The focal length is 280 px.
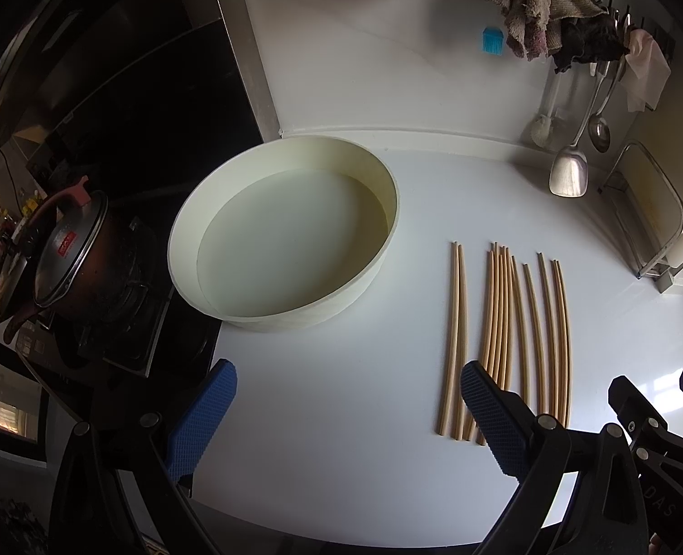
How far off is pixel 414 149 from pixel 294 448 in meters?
0.493

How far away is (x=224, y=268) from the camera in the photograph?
33.7 cm

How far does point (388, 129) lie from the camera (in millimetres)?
435

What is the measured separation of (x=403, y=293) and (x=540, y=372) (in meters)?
0.193

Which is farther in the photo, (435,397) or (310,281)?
(310,281)

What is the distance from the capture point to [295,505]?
0.212m

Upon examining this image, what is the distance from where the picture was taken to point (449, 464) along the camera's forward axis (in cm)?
21.8

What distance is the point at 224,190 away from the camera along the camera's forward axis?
38.8 cm

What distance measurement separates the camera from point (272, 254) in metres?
0.339

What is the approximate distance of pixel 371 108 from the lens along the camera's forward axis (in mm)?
409

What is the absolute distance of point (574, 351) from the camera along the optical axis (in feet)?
0.819

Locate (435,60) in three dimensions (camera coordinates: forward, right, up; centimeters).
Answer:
(31.1, 14.1, 33.2)

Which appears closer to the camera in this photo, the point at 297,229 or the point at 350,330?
the point at 350,330

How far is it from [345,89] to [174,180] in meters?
0.380

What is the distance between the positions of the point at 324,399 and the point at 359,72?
1.508 ft

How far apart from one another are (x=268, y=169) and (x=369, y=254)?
0.225m

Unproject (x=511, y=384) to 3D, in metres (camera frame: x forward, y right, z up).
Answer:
(0.248, 0.186, -0.117)

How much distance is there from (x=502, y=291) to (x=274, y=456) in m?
0.322

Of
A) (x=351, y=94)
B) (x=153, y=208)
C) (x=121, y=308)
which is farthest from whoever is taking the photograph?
(x=153, y=208)

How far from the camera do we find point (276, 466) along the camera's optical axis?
236 millimetres

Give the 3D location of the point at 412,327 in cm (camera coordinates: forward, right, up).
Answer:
(29.8, 7.9, -5.5)

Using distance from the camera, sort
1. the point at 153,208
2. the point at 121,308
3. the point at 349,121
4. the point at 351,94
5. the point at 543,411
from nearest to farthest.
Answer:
the point at 543,411, the point at 121,308, the point at 351,94, the point at 349,121, the point at 153,208

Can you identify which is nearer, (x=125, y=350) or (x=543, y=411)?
(x=543, y=411)
